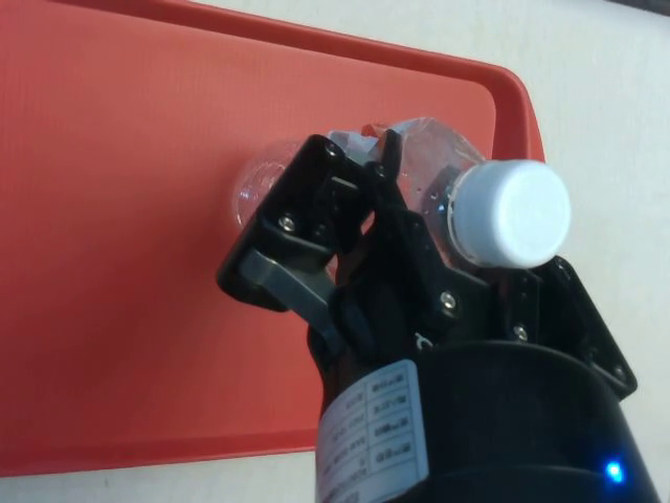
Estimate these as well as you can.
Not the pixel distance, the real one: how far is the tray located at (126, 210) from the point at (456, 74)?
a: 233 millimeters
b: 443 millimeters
a
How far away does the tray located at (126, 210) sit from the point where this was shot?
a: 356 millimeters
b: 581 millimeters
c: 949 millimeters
a
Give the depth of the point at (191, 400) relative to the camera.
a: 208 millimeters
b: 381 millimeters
b
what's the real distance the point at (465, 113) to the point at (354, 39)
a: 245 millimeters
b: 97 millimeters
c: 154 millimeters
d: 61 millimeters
b
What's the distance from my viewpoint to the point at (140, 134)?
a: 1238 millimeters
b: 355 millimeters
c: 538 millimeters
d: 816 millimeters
b
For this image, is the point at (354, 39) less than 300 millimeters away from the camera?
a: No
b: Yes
a
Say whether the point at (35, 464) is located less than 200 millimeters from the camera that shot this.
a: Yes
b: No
b
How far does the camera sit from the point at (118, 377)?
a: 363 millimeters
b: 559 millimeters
a
